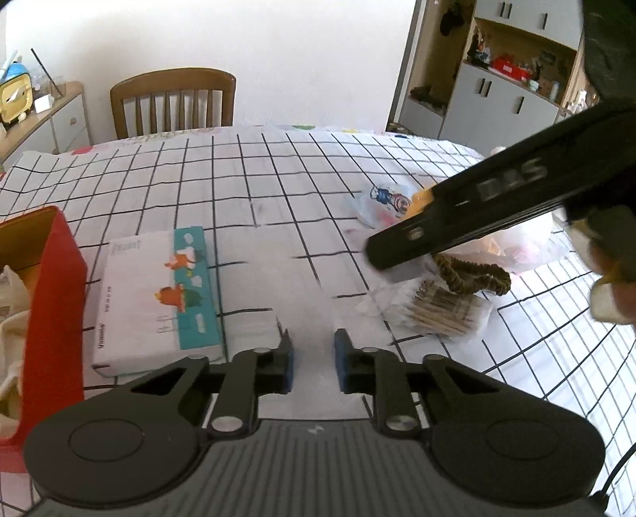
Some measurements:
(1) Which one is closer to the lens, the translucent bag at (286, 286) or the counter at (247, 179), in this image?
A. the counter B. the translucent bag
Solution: B
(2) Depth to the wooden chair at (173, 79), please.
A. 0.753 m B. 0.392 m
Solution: A
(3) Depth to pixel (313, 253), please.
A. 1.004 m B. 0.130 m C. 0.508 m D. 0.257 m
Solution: D
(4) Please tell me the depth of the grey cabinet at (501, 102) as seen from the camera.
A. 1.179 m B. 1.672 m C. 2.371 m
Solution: B
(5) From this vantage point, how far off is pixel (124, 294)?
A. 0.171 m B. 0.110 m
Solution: A
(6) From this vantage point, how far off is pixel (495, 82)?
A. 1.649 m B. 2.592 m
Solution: A
